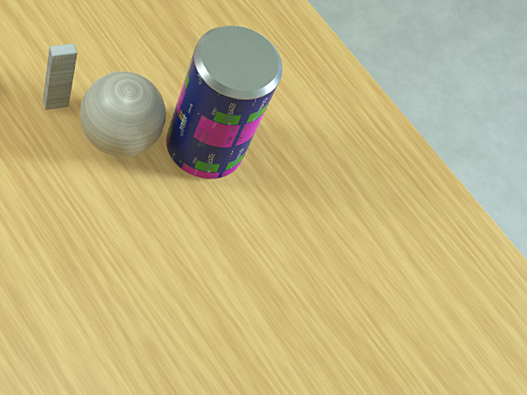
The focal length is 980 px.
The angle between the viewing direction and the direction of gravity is 33°.
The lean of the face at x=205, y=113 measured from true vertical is 0°.
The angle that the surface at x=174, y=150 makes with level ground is 90°.
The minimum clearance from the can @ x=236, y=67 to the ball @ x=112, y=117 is 0.6 cm.
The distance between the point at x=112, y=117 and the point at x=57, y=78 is 6.1 cm.
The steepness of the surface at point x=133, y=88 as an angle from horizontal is 8°.
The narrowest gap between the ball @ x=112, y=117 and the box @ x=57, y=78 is 1.4 cm.
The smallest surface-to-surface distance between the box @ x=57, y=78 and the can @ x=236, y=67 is 8.3 cm.
